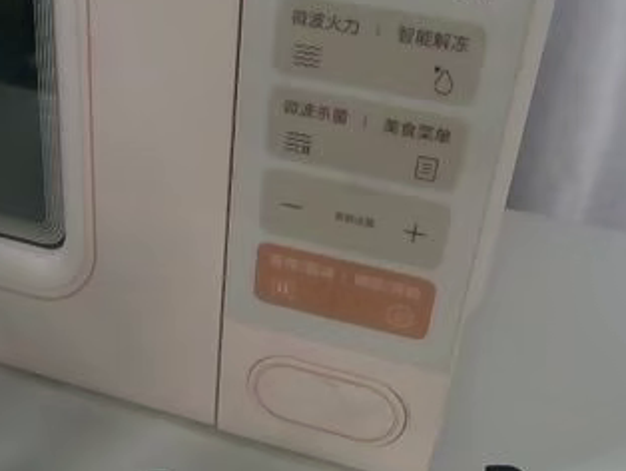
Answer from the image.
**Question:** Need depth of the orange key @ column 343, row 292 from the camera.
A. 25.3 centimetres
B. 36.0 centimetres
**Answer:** A. 25.3 centimetres

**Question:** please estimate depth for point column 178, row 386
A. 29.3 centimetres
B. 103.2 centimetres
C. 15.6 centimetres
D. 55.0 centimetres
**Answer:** A. 29.3 centimetres

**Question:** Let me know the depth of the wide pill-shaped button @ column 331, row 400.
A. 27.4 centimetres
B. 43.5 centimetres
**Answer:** A. 27.4 centimetres

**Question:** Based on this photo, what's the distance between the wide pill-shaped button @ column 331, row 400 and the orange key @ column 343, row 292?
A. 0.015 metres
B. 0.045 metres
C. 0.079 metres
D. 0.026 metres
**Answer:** B. 0.045 metres

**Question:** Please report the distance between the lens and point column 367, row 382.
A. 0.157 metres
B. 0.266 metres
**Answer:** B. 0.266 metres

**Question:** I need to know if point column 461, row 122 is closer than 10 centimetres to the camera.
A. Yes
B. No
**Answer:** B. No

